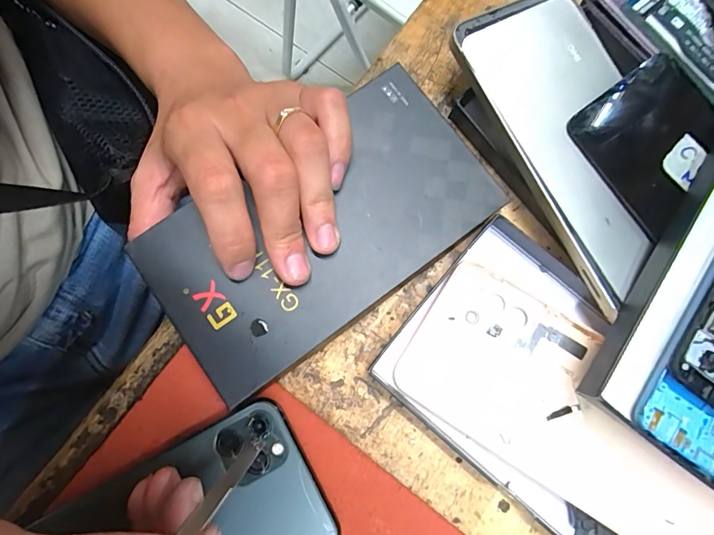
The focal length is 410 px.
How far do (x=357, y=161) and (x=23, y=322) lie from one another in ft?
0.940

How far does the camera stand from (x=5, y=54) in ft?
0.912

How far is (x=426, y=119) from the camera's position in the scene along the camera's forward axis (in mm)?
214

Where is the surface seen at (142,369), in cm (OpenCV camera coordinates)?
(-10.7, 5.1, 20.7)

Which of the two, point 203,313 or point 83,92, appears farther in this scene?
point 83,92

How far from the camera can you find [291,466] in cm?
18.8

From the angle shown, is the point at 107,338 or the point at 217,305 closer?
the point at 217,305

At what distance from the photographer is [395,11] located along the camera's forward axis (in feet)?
1.798

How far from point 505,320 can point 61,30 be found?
345 mm

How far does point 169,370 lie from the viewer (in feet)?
0.668

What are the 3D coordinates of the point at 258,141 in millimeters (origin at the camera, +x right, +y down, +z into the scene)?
(-42, -54, 176)

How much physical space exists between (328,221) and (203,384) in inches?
3.97

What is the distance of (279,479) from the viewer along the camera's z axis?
0.187 meters

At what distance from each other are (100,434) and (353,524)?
12.9 centimetres

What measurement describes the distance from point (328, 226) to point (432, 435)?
11.5 cm

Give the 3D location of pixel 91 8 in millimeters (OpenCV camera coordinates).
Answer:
(-165, -161, 257)

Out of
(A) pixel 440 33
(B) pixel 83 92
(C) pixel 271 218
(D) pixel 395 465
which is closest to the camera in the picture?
(C) pixel 271 218

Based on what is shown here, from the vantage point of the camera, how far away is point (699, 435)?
0.586 ft

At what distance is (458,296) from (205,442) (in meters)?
0.138

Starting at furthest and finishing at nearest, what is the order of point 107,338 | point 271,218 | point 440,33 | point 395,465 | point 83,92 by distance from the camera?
point 107,338, point 83,92, point 440,33, point 395,465, point 271,218

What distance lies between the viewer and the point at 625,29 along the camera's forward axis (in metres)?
0.218

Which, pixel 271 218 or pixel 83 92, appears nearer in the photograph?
pixel 271 218

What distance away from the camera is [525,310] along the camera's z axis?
209 millimetres
